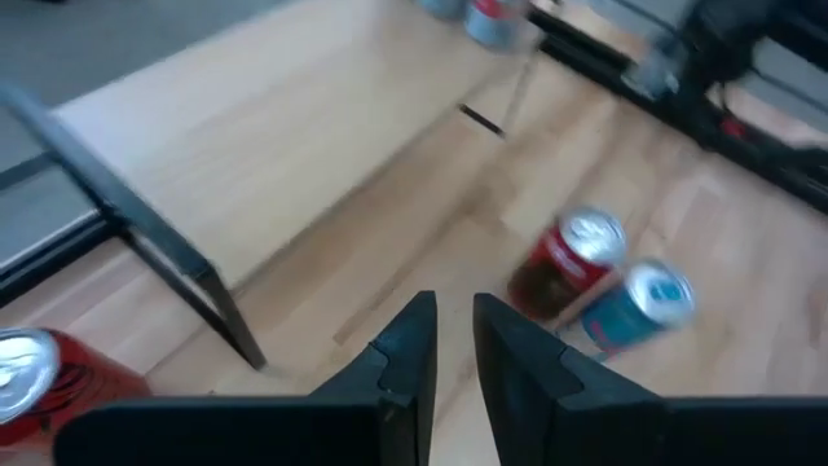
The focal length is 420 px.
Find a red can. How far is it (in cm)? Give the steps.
Pixel: (578, 250)
Edge pixels: (542, 234), (587, 289)
Span in pixels = √((587 − 542)² + (289 − 234)²) = 71 px
Physical span ≈ 5.7 cm
Distance = focal length × physical span / span in pixels = 420 × 5.7 / 71 = 33.7 cm
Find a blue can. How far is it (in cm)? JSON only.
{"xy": [644, 306], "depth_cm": 29.2}
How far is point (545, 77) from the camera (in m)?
0.628
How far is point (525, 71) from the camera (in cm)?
62.4
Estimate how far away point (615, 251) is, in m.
0.325
